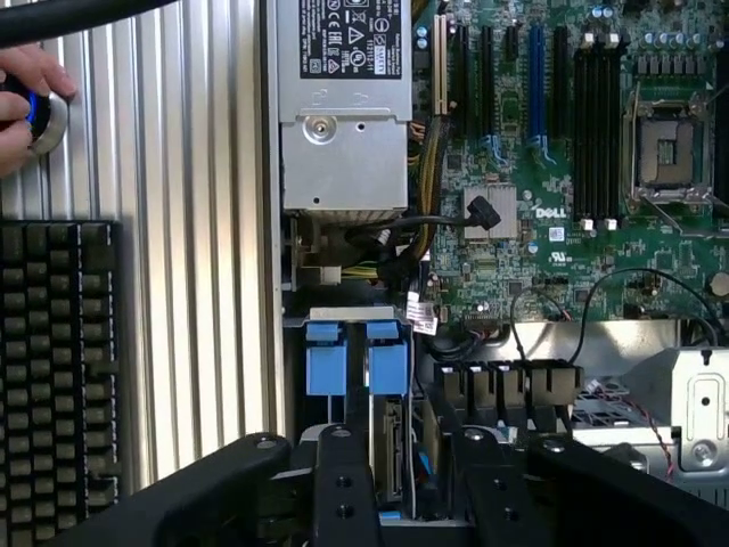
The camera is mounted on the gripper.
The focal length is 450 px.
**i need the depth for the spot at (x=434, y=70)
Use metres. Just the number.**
0.358

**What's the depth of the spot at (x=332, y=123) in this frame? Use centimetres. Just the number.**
22.4

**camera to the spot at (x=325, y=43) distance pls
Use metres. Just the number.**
0.220

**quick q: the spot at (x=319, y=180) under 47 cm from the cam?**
yes

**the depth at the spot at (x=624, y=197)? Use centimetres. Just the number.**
38.3

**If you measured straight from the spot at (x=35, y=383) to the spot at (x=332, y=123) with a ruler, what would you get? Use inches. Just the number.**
12.9

